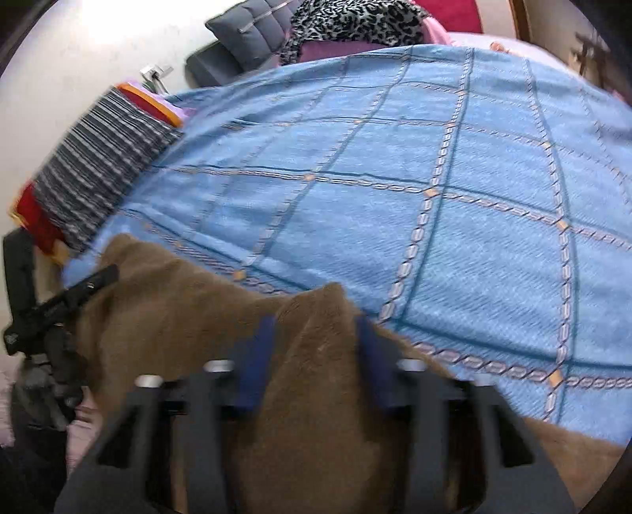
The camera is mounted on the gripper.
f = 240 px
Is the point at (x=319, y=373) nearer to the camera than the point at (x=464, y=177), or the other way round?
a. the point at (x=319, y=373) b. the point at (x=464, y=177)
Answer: a
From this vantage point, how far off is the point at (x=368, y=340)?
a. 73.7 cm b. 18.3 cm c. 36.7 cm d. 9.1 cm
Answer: d
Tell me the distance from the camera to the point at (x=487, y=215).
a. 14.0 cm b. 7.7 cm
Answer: a
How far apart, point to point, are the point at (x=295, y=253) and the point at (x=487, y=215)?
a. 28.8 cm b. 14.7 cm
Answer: b
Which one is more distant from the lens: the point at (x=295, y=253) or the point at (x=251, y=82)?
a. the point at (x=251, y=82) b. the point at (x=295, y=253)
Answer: a
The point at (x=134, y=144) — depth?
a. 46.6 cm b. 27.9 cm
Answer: a
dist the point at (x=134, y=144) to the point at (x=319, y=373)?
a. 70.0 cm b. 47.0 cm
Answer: a
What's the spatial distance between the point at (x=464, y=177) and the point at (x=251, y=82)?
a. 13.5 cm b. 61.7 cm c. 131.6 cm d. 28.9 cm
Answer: b
